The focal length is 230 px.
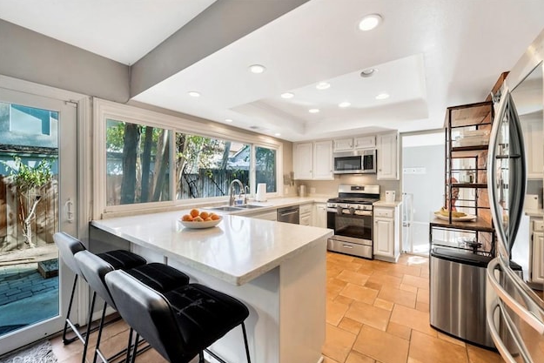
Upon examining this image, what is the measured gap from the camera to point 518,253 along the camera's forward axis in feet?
3.30

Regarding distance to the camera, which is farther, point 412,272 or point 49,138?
point 412,272

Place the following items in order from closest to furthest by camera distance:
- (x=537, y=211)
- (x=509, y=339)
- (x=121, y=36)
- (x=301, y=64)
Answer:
(x=537, y=211) → (x=509, y=339) → (x=301, y=64) → (x=121, y=36)

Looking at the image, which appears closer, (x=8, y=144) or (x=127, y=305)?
(x=127, y=305)

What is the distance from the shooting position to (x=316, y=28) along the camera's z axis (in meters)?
1.25

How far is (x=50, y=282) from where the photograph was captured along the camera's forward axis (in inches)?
78.8

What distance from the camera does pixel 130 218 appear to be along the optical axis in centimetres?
235

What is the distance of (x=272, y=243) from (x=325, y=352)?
1.08 meters

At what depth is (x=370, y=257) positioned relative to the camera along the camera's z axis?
368 cm

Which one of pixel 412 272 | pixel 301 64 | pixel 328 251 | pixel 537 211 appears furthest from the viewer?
pixel 328 251

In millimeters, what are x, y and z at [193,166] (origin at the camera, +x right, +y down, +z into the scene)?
(-1103, -208, 3234)

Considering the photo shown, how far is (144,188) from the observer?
104 inches

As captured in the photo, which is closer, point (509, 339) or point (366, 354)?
point (509, 339)

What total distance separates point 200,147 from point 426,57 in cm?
274

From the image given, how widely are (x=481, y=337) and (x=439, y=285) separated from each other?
1.39 ft

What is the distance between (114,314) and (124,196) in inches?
46.3

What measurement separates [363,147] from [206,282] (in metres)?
3.59

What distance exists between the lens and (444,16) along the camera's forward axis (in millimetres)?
1162

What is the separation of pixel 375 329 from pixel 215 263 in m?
1.74

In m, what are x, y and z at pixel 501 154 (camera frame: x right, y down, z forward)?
(1.15, -0.13, 1.13)

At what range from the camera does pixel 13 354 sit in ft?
5.69

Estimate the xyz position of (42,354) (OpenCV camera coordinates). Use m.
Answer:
(-1.74, 1.32, 1.74)

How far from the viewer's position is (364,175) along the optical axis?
173 inches
